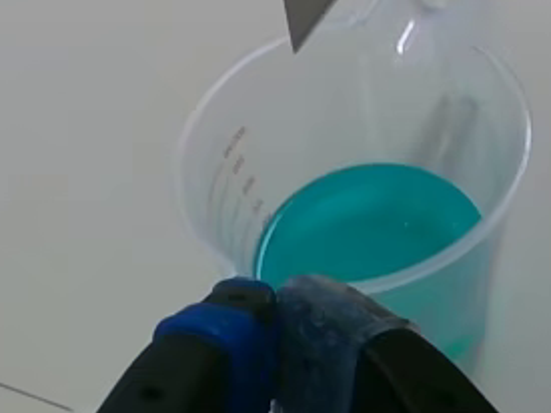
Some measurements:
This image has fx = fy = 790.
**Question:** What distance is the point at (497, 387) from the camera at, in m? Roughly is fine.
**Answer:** Roughly 0.26 m from the viewpoint.

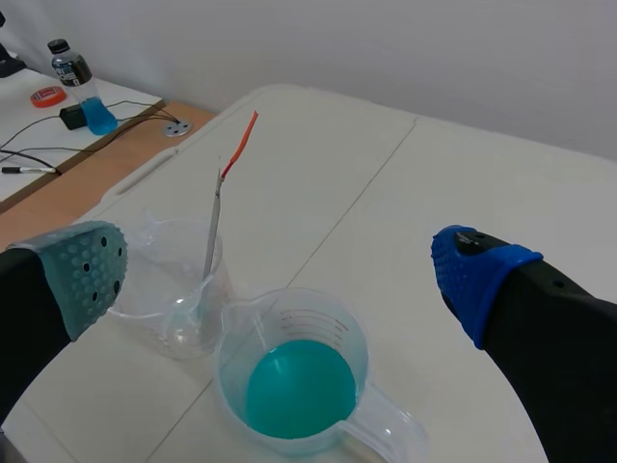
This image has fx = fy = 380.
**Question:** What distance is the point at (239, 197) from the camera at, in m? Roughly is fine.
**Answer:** Roughly 0.45 m from the viewpoint.

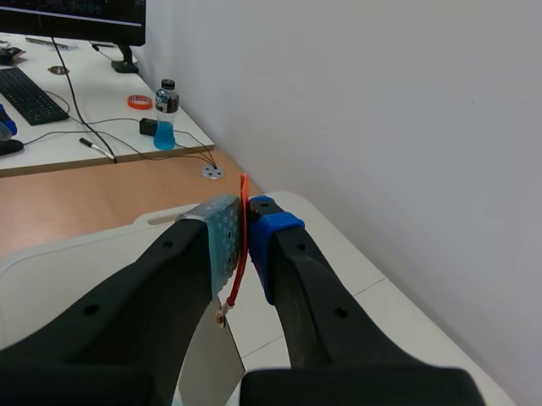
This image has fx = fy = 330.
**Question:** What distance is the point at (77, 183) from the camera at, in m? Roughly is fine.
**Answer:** Roughly 0.88 m from the viewpoint.

